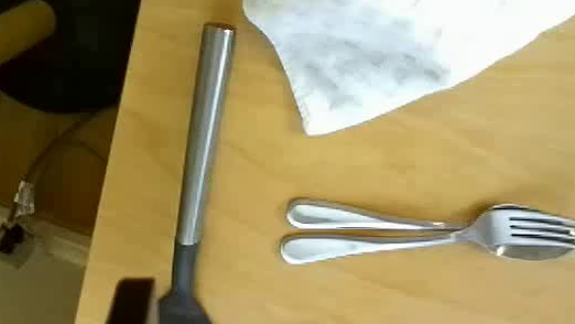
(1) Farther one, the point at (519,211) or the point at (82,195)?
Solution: The point at (82,195).
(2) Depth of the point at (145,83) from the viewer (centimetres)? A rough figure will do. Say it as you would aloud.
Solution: Fifty-six centimetres.
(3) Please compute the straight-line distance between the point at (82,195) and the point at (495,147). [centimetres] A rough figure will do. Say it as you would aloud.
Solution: One hundred seven centimetres.
